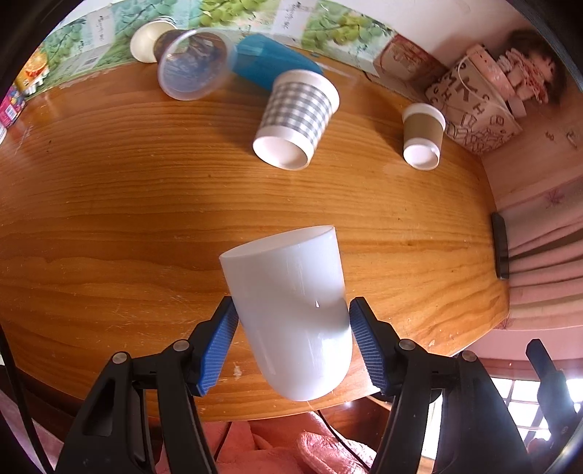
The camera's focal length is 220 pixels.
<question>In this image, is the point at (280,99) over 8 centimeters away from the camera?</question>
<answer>Yes.</answer>
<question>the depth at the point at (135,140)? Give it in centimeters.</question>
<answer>17.3 centimeters.</answer>
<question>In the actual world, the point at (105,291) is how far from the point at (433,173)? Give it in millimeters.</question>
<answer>444 millimeters.</answer>
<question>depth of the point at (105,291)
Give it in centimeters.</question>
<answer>14.1 centimeters.</answer>
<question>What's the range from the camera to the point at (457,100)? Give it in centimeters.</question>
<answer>28.8 centimeters.</answer>
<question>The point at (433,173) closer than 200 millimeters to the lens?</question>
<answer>No.</answer>
